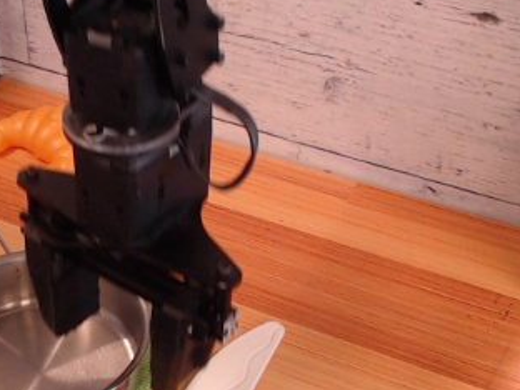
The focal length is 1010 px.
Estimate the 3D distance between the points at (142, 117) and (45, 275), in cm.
9.5
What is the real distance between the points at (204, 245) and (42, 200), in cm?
6.7
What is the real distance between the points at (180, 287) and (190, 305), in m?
0.008
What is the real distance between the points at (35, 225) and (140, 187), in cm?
6.4
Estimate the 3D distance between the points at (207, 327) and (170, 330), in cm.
1.3
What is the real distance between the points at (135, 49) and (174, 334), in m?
0.104
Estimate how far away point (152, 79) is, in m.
0.320
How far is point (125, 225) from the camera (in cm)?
35.0
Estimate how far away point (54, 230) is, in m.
0.390
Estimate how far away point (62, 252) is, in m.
0.394
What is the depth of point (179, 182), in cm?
36.0
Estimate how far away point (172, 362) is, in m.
0.369
